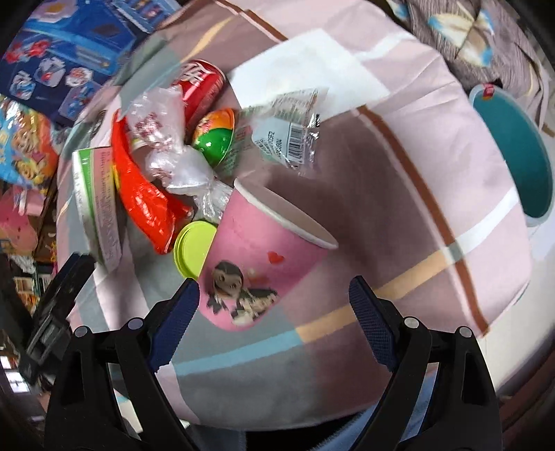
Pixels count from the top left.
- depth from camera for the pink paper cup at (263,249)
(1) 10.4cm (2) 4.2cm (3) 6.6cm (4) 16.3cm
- (1) 10.4cm
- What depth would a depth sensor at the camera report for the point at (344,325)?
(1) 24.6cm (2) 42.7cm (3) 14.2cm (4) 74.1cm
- (3) 14.2cm
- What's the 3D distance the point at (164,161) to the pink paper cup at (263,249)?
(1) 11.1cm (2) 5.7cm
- (1) 11.1cm
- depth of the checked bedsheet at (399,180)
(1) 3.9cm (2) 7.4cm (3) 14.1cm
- (3) 14.1cm
